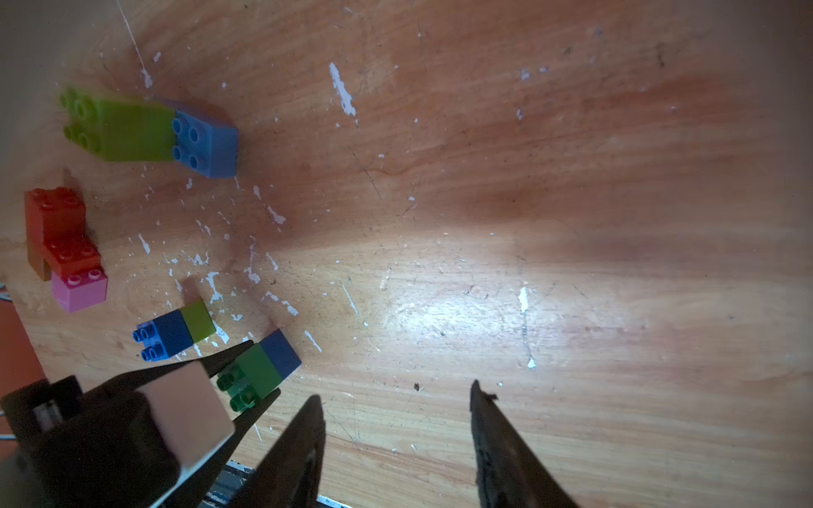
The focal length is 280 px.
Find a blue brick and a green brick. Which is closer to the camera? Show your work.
Blue brick: pixel (165, 337), depth ≈ 24.5 cm
Green brick: pixel (196, 314), depth ≈ 27.2 cm
Compare the depths: 24.5 < 27.2
Closer: blue brick
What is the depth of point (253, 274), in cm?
25.2
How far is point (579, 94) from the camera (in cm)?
13.6
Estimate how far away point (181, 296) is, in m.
0.299
